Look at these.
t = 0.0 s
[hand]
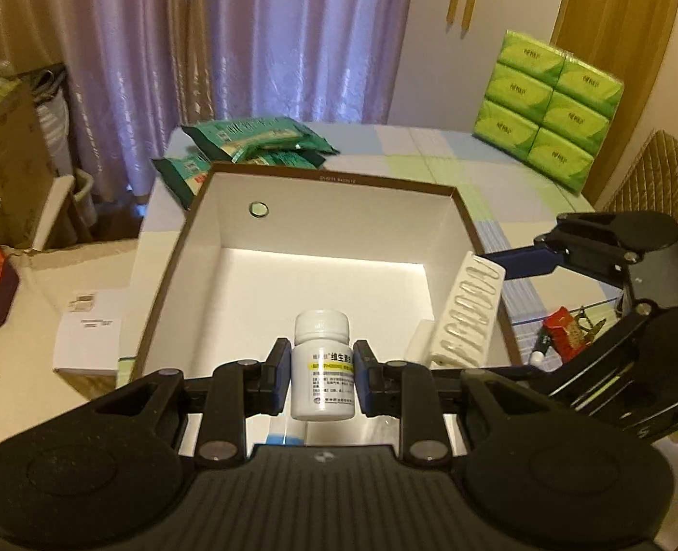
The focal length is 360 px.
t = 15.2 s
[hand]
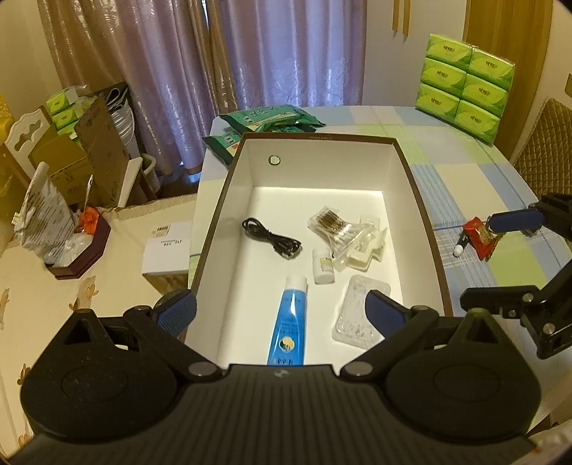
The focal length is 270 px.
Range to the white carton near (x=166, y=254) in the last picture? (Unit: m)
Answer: Estimated at 0.515m.
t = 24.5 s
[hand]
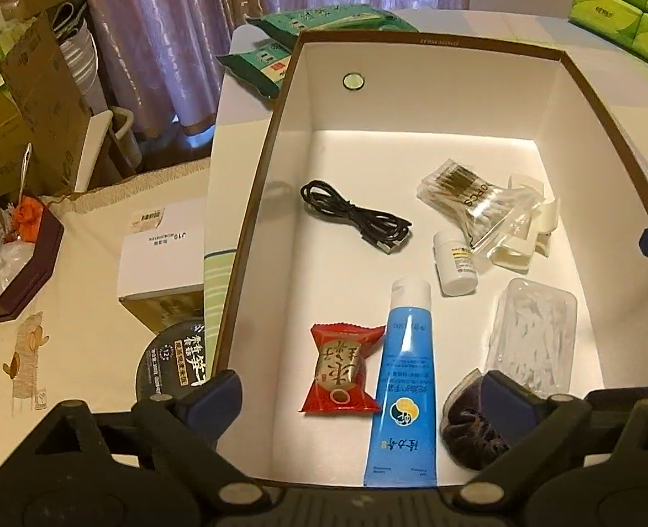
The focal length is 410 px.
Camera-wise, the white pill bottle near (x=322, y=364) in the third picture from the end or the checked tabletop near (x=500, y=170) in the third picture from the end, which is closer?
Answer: The nearer one is the white pill bottle.
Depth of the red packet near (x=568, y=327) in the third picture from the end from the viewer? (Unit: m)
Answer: It's roughly 0.359m from the lens.
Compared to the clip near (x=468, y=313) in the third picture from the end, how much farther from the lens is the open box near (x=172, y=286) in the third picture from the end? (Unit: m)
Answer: 0.065m, approximately.
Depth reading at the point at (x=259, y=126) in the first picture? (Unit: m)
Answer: I'd say 0.523m.
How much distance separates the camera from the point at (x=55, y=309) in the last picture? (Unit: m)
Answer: Close to 0.666m.
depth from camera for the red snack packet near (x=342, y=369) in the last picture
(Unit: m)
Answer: Depth: 0.249m.
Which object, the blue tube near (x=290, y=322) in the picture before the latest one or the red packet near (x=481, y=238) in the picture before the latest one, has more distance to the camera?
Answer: The red packet lies farther out.
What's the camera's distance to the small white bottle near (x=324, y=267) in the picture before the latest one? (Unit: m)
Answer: Around 0.350m.
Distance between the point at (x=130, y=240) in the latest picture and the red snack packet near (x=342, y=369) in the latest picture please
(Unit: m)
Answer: ~0.359m
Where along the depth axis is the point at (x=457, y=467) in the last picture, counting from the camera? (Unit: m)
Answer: Roughly 0.231m.
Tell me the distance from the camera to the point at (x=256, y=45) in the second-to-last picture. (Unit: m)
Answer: It's about 1.237m away.
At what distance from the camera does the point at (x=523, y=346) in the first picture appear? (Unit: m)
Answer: 0.376m.
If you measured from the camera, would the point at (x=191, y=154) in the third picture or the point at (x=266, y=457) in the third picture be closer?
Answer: It's the point at (x=266, y=457) in the third picture.
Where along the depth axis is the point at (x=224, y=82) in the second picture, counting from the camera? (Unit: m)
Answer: The camera is 1.304m from the point at (x=224, y=82) in the second picture.
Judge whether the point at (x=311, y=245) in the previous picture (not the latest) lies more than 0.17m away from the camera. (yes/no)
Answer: yes
